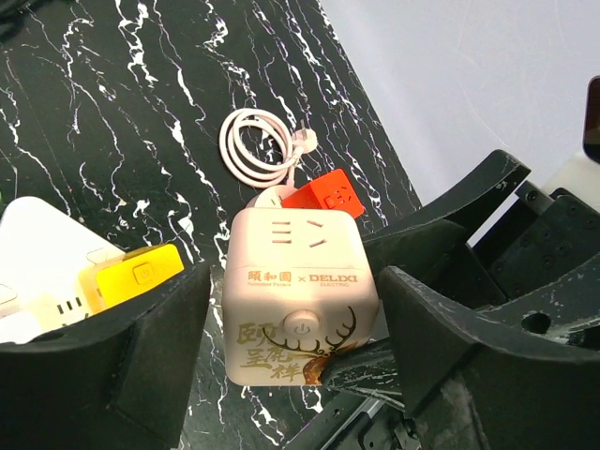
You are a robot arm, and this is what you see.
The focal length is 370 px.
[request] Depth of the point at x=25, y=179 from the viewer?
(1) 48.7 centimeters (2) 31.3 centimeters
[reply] 2
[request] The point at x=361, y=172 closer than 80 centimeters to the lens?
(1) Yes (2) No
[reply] 1
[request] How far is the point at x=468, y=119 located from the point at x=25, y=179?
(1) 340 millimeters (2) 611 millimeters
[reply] 2
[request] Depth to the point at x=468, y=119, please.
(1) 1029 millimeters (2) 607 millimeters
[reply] 2
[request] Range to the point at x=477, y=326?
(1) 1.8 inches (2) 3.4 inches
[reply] 2
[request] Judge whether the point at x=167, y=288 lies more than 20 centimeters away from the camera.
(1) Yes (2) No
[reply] 2
